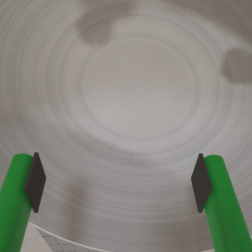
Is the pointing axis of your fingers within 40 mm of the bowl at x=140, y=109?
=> Yes
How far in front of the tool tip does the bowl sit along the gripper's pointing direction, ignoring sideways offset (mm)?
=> Approx. 66 mm
